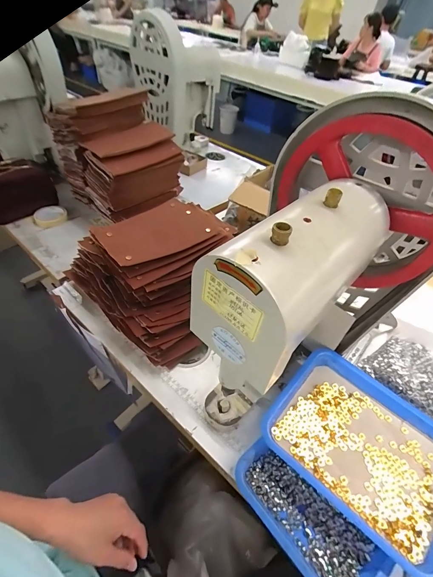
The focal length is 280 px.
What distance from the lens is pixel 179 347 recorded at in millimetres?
574

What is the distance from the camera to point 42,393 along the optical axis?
123.3 cm

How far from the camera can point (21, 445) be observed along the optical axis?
109.9 centimetres

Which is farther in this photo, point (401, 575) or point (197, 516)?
point (197, 516)

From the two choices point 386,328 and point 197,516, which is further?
point 197,516

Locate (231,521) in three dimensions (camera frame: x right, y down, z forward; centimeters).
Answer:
(3.8, 59.7, 72.7)

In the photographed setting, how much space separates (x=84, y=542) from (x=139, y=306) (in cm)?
36.3

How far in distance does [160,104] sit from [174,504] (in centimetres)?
128.8

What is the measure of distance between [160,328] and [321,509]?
394 mm

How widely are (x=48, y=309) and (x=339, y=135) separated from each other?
145.2 cm

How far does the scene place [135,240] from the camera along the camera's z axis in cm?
59.2

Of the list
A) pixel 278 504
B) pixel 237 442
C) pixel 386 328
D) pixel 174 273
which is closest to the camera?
pixel 278 504

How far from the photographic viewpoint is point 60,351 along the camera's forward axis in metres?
1.341

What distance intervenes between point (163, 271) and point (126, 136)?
419mm

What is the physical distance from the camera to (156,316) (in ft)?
1.860

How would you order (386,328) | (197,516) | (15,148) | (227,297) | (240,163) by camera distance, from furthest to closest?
(240,163), (15,148), (197,516), (386,328), (227,297)

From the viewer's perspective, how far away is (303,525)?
0.417 meters

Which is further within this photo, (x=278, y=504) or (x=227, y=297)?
(x=278, y=504)

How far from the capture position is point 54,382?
4.130ft

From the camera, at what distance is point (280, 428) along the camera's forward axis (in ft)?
1.563

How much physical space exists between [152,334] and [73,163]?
54.9 centimetres

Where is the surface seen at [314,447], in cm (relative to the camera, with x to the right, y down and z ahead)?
(16.1, 25.9, 46.2)

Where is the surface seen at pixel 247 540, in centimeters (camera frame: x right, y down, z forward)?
(7.6, 62.0, 69.6)
